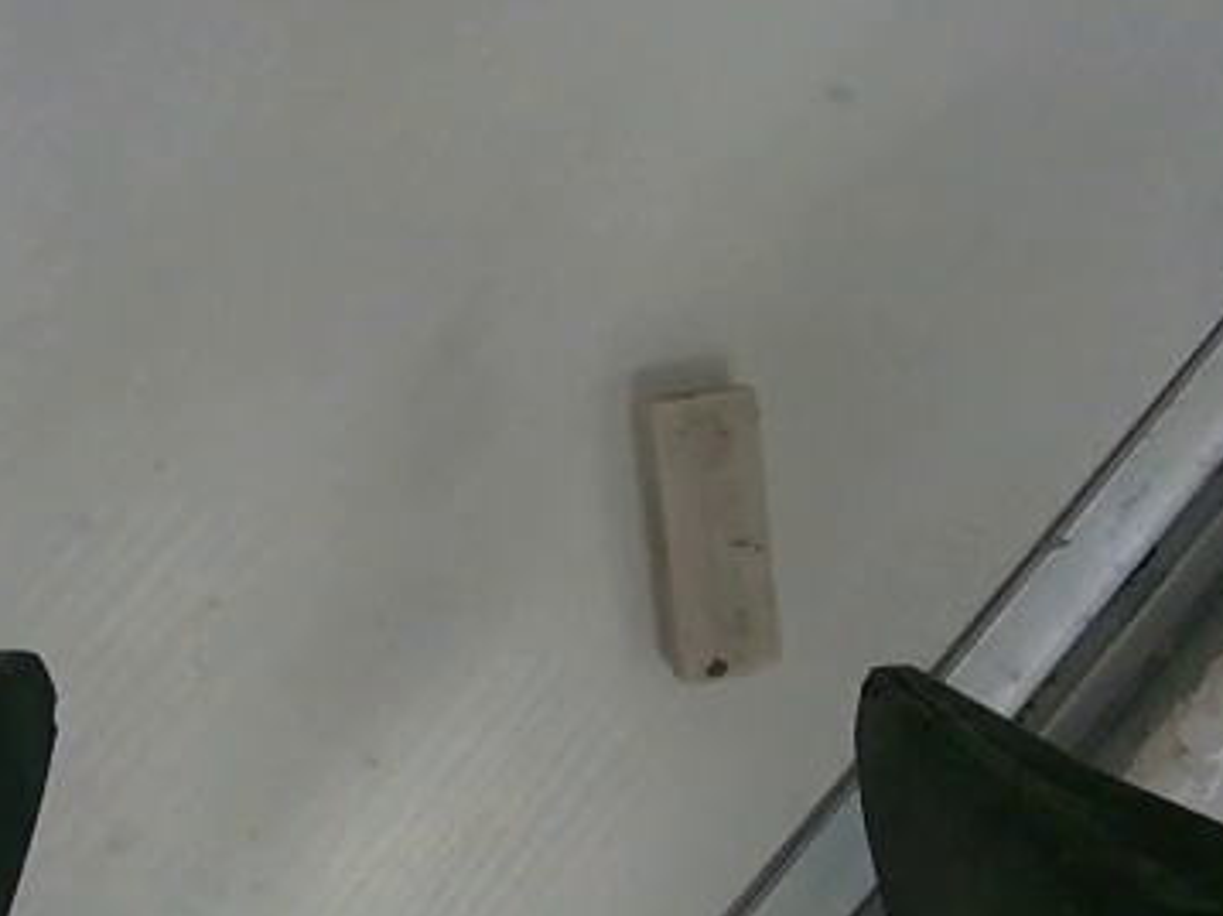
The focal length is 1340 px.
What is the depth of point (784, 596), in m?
0.26
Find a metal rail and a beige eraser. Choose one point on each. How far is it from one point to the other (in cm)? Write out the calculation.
Metal rail: pixel (1193, 497), depth ≈ 28.2 cm
Beige eraser: pixel (708, 531), depth ≈ 24.6 cm
Difference in the image plane ≈ 11.0 cm
Depth difference = 28.2 - 24.6 = 3.6 cm
Total distance = sqrt(difference in the image plane^2 + depth difference^2) = sqrt(11.0^2 + 3.6^2) = 11.6 cm
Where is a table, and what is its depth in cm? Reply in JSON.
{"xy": [100, 104], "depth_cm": 22.2}
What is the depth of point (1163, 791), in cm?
28.8
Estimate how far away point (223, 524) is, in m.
0.24
